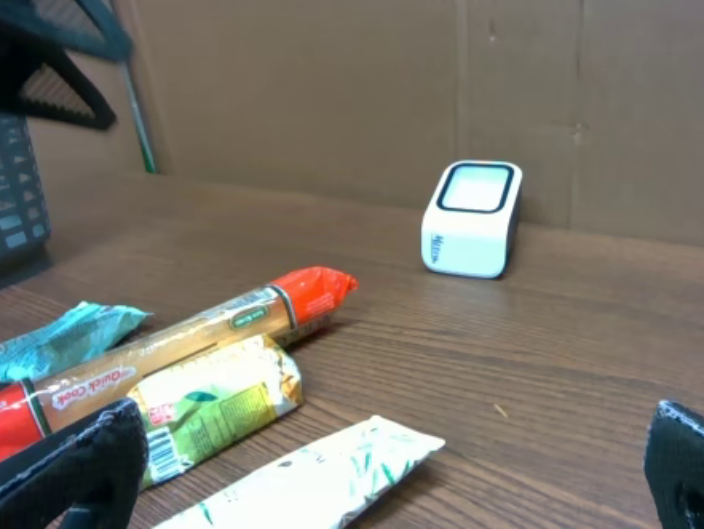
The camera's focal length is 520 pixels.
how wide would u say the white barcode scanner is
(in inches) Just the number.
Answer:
3.6
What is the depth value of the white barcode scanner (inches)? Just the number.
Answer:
20.5
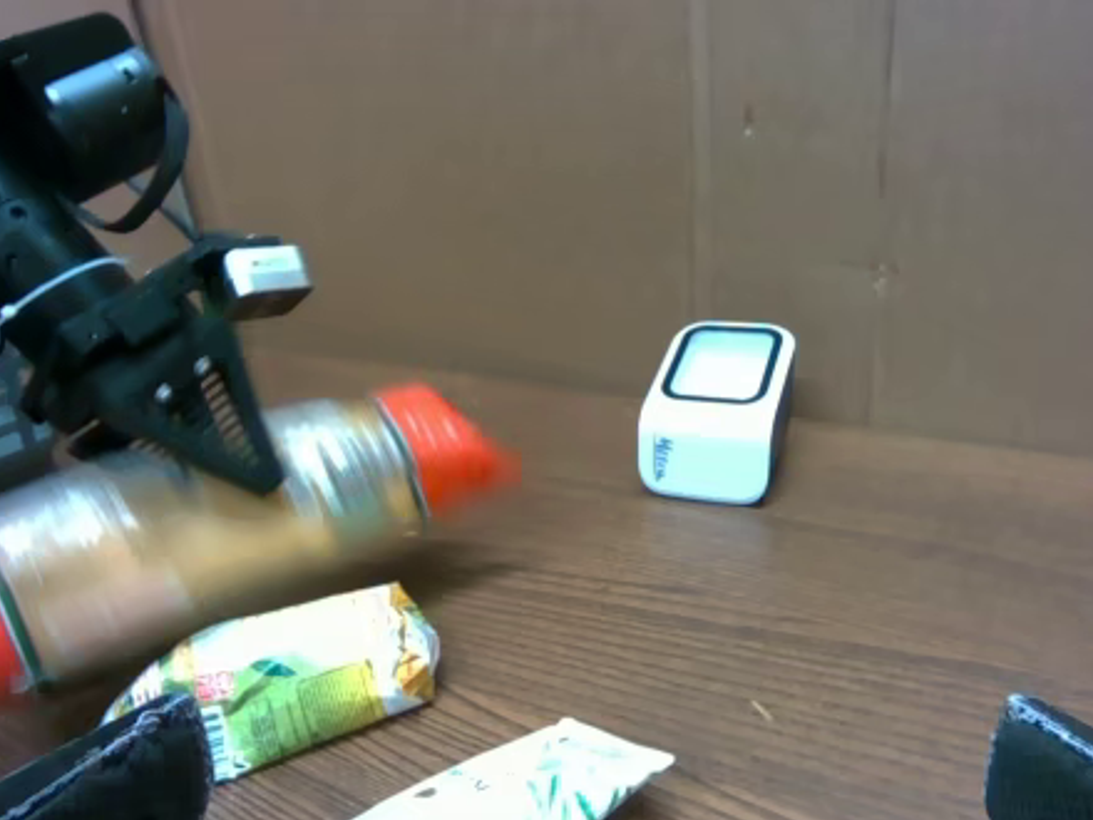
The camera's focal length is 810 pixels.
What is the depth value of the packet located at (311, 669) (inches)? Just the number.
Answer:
13.7
